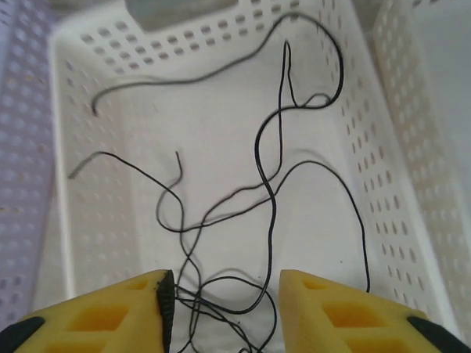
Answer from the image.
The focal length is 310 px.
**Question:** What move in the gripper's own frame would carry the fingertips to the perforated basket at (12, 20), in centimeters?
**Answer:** left 16.7 cm; up 7.3 cm; forward 20.1 cm

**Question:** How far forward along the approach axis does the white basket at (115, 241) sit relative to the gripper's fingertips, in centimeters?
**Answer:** about 12.3 cm

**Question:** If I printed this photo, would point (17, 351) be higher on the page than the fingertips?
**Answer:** no

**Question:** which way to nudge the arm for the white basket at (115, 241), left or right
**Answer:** left

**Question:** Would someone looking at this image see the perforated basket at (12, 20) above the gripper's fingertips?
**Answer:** yes

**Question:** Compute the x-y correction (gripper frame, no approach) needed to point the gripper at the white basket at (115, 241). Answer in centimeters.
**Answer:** left 8.5 cm; down 8.3 cm

